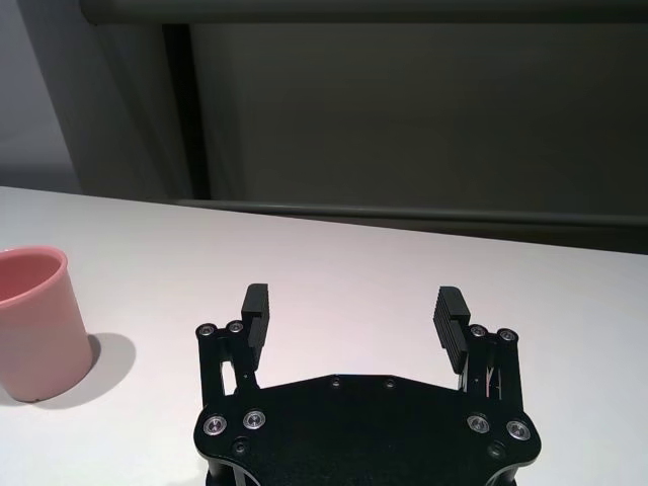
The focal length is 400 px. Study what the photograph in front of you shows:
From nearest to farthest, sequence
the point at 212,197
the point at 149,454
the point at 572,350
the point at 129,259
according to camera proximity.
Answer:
the point at 149,454 → the point at 572,350 → the point at 129,259 → the point at 212,197

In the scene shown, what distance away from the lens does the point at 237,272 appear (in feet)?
1.262

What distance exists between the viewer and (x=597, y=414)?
247 mm

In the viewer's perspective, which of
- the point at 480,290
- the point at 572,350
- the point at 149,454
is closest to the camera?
the point at 149,454

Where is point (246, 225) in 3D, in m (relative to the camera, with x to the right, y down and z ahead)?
(-0.093, -0.026, 0.467)

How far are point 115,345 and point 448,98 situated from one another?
0.765 metres

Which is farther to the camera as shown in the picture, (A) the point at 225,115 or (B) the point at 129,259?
(A) the point at 225,115

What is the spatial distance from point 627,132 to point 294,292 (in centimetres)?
84.3

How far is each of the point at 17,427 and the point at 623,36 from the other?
40.19 inches

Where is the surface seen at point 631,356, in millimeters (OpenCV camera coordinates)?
(222, 80, 288)

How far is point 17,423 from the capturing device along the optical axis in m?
0.244

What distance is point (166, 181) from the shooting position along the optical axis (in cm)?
89.3

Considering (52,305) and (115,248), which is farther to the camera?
(115,248)

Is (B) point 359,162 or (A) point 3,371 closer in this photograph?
(A) point 3,371

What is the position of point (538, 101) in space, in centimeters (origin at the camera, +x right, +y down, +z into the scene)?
(43.1, -29.7, 80.5)

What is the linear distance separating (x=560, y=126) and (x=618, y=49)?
157 millimetres

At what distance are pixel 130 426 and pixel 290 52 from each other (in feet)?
2.506

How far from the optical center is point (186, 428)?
24.1 cm

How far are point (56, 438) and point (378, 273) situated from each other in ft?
0.890

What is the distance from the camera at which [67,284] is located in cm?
24.8

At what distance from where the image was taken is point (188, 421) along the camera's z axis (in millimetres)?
245

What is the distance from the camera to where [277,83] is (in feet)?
2.770

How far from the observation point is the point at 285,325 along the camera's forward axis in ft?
1.051
